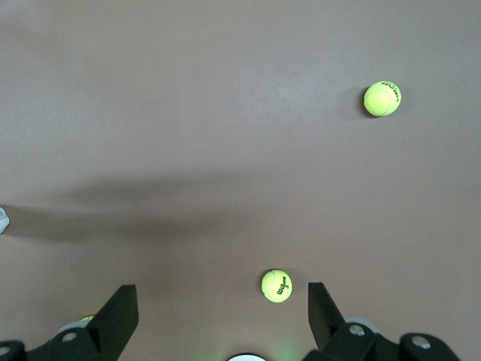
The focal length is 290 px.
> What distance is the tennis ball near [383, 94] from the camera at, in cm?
about 56 cm
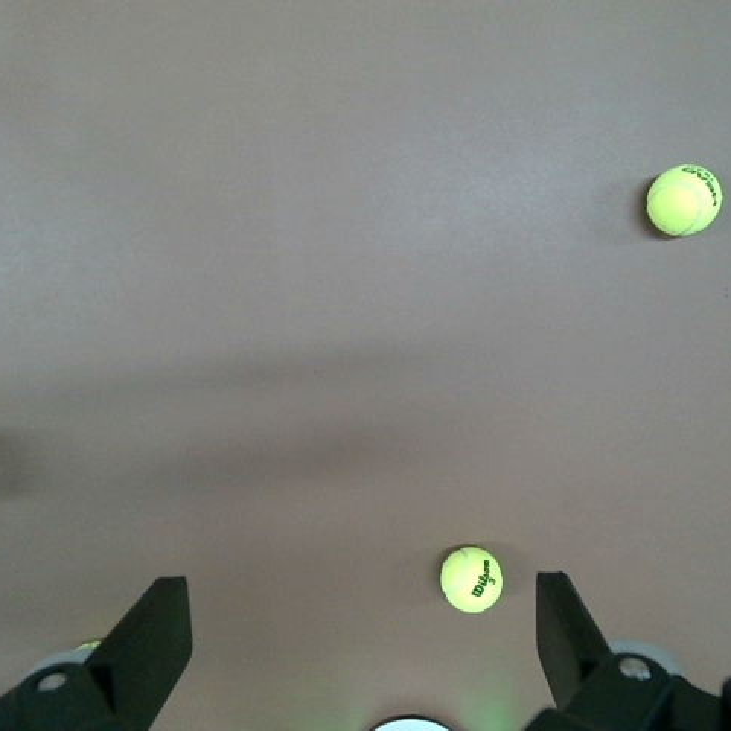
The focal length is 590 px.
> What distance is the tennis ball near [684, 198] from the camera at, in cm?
about 56 cm
